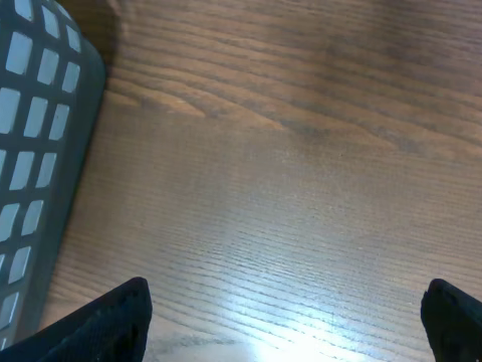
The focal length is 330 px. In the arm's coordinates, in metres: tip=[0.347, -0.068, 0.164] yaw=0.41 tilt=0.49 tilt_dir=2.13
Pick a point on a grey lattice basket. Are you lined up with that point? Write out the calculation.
Grey lattice basket: pixel (33, 76)
Spot straight below the gripper: (300, 228)
Gap right in the image ≈ -0.166 m
Gap up in the image ≈ 0.102 m
Image right, in the arm's axes = (cos(yaw), sin(yaw)) = (cos(0.41), sin(0.41)) = (0.917, 0.399)
Image up, in the arm's axes = (-sin(yaw), cos(yaw)) = (-0.399, 0.917)
Move = gap right × image right + gap up × image up = -0.166 × (0.917, 0.399) + 0.102 × (-0.399, 0.917) = (-0.193, 0.027) m
New position = tip + move = (0.347, -0.068) + (-0.193, 0.027) = (0.154, -0.041) m
Length of the move = √((-0.193)² + 0.027²) = 0.195 m
Lined up (within 0.02 m)? 0.195 ≥ 0.02, so no
